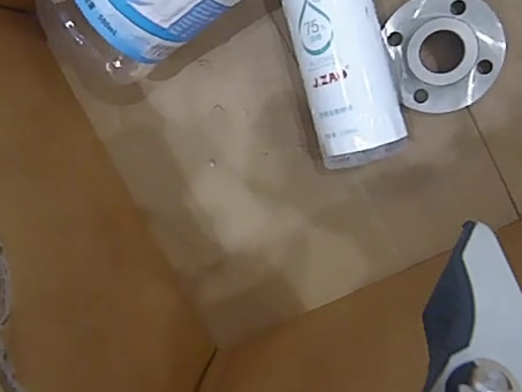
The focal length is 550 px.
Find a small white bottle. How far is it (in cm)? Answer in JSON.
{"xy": [346, 53], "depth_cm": 23.9}
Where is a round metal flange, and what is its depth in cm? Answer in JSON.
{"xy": [446, 49], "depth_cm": 25.5}
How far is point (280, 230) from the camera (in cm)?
30.0
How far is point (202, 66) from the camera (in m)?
0.295
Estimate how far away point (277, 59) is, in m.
0.284
